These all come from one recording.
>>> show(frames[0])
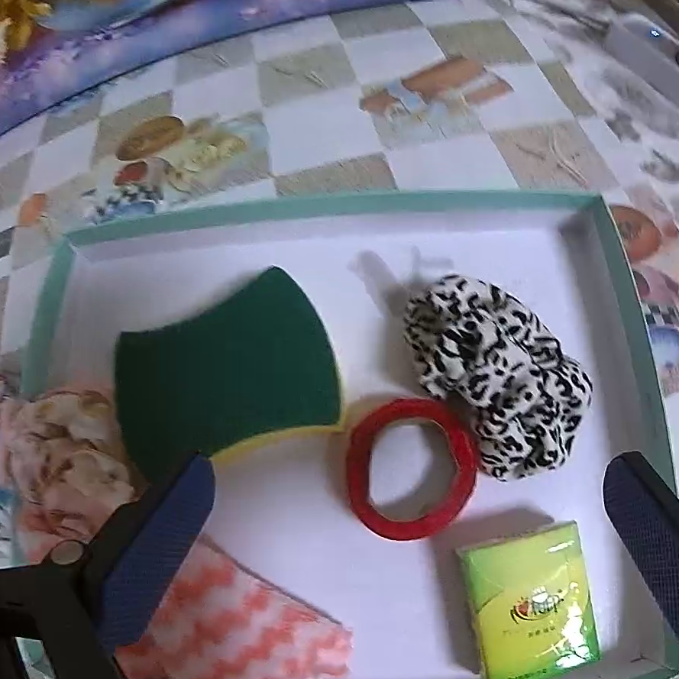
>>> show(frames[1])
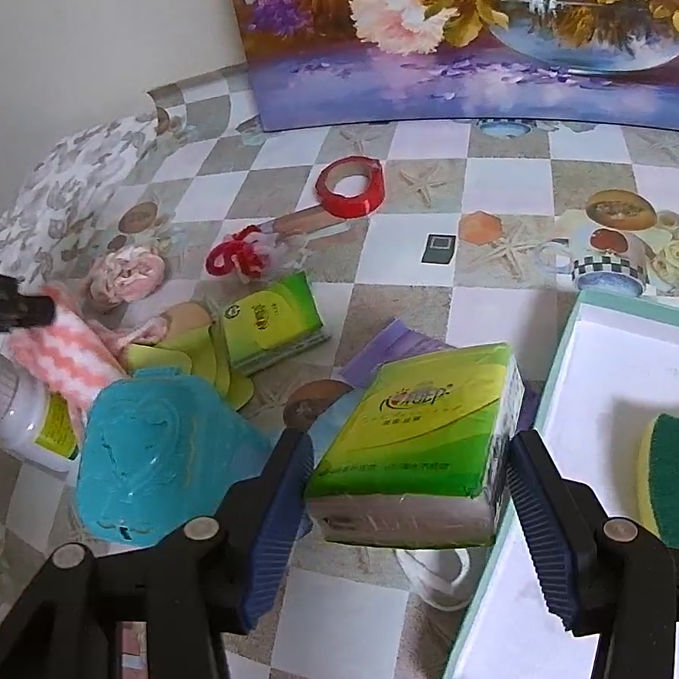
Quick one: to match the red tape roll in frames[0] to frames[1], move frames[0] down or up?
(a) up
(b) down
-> a
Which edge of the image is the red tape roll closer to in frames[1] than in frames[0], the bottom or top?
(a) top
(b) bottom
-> a
